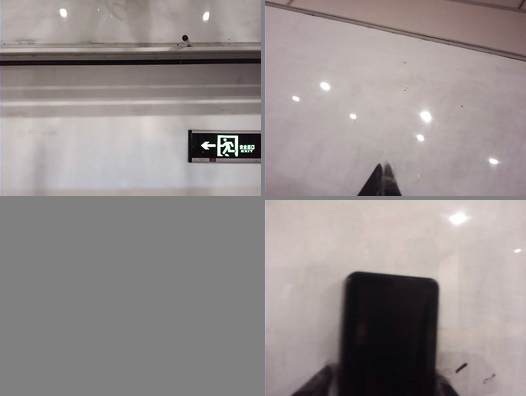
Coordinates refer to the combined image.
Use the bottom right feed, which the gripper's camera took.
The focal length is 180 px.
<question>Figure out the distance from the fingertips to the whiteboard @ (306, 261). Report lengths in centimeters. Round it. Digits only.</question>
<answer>7</answer>
